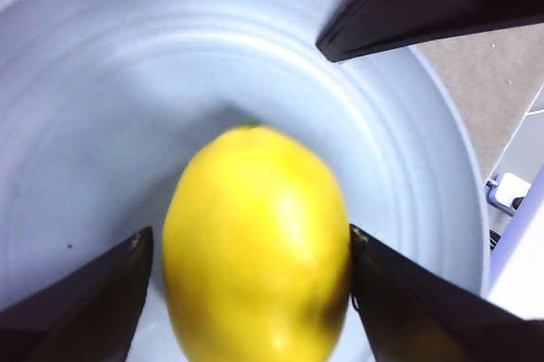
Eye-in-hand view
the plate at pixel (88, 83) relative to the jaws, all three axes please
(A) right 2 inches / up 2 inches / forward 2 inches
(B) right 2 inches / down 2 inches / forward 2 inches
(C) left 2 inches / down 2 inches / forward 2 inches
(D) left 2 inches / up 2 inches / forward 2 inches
(D)
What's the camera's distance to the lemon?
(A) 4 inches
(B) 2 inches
(A)
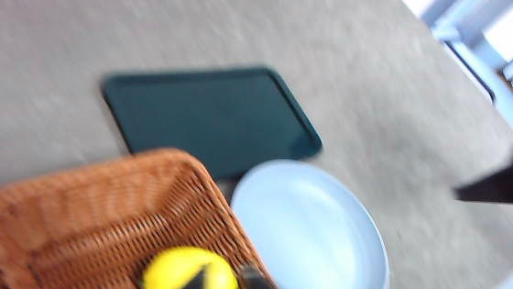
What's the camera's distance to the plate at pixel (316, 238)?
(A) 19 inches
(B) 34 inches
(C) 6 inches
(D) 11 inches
(A)
